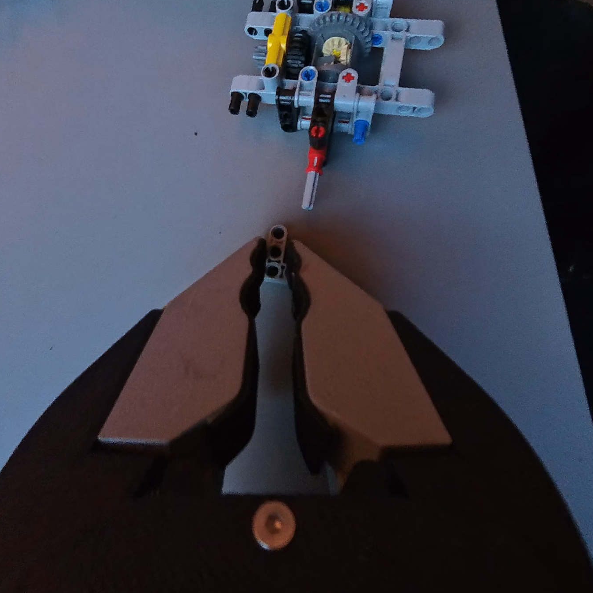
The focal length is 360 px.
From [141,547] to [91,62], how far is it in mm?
211

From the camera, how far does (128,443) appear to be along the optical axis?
2.53 inches

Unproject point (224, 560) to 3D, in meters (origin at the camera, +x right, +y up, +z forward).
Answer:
(-0.010, -0.034, 0.048)

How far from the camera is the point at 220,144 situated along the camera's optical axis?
0.161m

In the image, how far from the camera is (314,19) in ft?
0.470

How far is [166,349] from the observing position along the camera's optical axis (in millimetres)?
82

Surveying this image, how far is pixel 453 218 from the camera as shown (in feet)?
0.509

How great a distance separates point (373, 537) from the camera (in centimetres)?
5.1

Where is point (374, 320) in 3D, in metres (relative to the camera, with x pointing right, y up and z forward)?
(0.020, -0.006, 0.093)

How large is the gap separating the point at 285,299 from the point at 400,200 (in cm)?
6.7

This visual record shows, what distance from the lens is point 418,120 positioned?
16.2 cm

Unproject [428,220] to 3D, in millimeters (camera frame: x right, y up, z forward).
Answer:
(57, 34, 155)

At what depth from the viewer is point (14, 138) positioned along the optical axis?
163mm

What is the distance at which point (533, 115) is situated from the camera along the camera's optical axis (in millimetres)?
253
